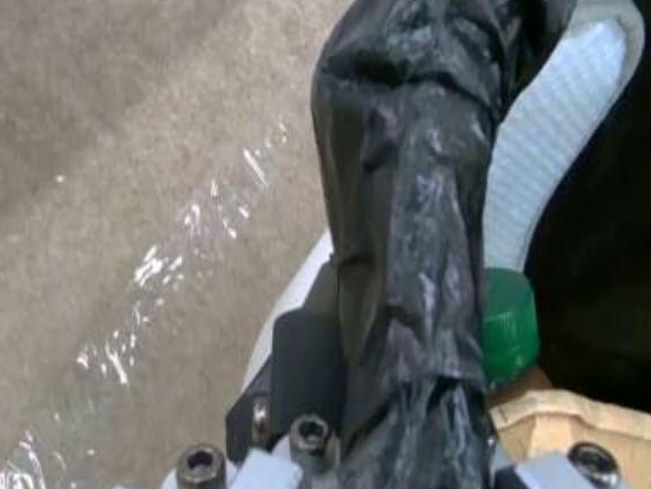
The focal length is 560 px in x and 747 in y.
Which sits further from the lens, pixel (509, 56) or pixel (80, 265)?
pixel (80, 265)

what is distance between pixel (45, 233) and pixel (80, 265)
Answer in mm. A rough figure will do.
34 millimeters

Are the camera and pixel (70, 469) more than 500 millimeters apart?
nope

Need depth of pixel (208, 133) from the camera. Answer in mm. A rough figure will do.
524 millimeters

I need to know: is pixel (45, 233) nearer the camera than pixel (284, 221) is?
yep

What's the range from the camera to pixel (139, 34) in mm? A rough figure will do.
537 millimeters

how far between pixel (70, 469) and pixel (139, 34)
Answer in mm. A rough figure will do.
309 millimeters

